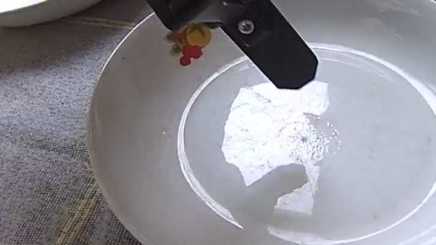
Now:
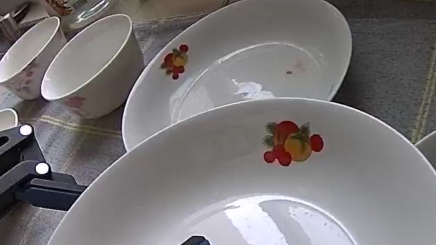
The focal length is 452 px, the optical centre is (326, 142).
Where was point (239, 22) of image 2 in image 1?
out of view
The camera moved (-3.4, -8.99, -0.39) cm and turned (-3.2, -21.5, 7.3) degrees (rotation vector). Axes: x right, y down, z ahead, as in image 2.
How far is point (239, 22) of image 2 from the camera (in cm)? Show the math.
Same point in image 1: out of view, so can't triangulate
Depth by eye ≈ 36.6 cm
